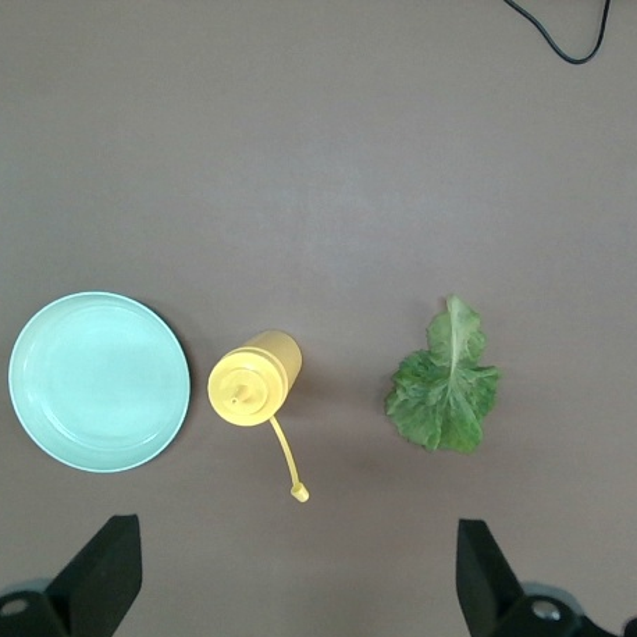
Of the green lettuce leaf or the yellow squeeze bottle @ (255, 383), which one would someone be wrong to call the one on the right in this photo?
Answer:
The yellow squeeze bottle.
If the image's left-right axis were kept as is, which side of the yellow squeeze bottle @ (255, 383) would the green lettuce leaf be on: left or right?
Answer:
Right.
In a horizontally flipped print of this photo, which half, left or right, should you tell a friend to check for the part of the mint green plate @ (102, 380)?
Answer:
Right.
